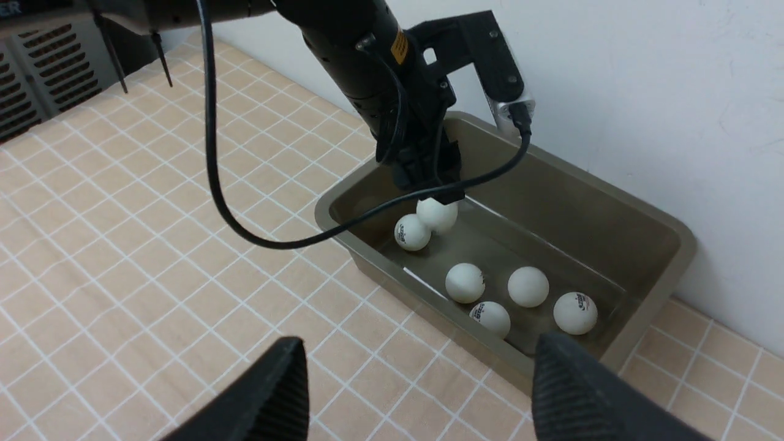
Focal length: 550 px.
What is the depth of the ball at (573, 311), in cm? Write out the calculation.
Actual span ≈ 3.9 cm
Edges: (559, 298), (590, 328)
Apparent span = sqrt((590 - 559)^2 + (328 - 298)^2) = 43 px
Distance = focal length * actual span / apparent span = 550 * 3.9 / 43 = 49.9 cm
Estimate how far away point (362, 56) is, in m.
0.318
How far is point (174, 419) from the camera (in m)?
0.488
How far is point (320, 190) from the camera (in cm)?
67.8
